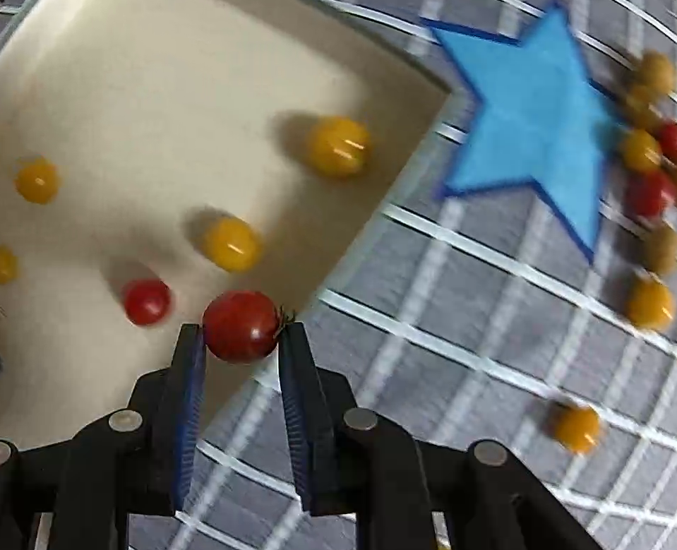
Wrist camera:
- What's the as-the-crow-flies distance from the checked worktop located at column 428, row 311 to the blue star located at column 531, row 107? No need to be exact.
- About 11 centimeters.
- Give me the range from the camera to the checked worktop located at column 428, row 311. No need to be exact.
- About 18 centimeters.
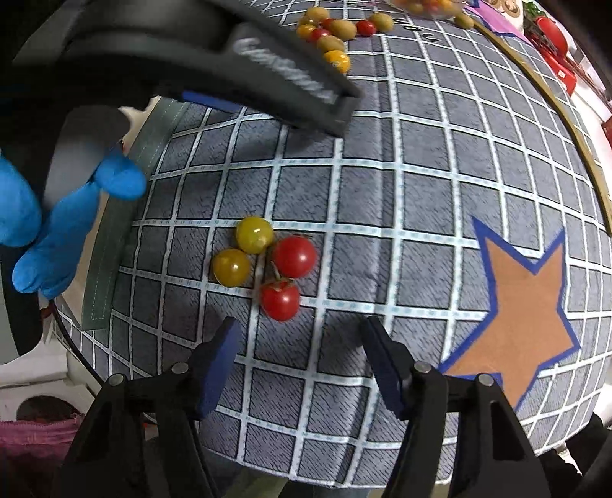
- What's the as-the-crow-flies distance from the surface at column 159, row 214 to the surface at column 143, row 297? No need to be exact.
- About 7 centimeters.
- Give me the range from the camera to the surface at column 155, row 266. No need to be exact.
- About 16 centimeters.
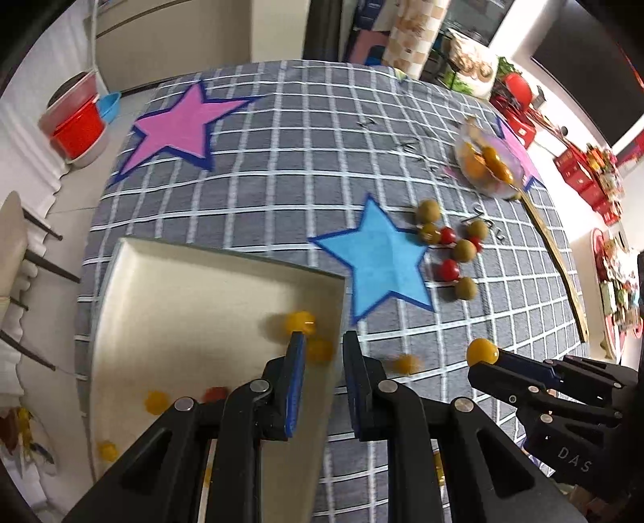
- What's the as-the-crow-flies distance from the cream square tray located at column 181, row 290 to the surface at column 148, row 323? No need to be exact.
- About 5 centimeters.
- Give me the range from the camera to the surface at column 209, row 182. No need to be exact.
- About 24 centimeters.
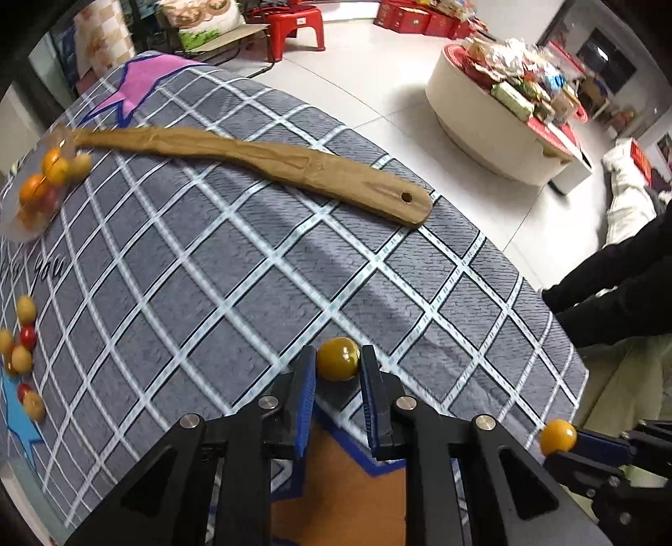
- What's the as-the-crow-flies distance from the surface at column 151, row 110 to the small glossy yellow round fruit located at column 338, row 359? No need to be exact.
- About 29 centimeters.
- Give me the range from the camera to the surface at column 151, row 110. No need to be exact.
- About 17 centimeters.
